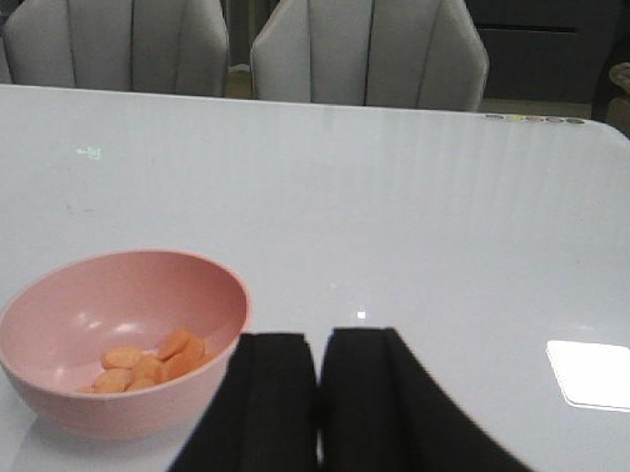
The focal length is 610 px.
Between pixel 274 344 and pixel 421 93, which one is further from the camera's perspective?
pixel 421 93

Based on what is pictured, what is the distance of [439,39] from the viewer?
125.0 centimetres

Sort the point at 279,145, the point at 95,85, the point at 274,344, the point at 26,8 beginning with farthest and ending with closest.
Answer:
1. the point at 95,85
2. the point at 26,8
3. the point at 279,145
4. the point at 274,344

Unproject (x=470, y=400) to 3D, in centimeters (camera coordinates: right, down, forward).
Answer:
(9.2, 9.7, 37.4)

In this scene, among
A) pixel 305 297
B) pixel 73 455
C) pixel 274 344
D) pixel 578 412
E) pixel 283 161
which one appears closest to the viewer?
pixel 274 344

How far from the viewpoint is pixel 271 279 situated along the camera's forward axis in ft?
1.575

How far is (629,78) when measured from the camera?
156.1 cm

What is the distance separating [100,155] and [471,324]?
460mm

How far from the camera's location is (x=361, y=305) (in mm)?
455

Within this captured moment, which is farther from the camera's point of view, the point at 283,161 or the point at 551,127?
the point at 551,127

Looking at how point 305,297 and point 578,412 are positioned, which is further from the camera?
point 305,297

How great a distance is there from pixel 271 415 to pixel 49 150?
685 millimetres

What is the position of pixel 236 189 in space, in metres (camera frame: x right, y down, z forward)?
(-0.080, -0.048, 0.625)

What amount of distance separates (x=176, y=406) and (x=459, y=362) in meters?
0.191

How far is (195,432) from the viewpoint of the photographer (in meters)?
0.088

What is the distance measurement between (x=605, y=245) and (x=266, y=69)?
84.7 centimetres

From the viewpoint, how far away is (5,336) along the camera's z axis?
31.7 centimetres

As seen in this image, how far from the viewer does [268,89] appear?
1.254 metres

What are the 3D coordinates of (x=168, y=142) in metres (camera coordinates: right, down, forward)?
(-0.178, -0.113, 0.737)

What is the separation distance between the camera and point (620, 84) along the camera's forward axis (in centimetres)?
159.0

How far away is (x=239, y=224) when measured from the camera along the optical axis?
56.0 cm

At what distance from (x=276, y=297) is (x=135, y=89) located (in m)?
1.087

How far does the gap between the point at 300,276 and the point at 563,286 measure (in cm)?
20.6
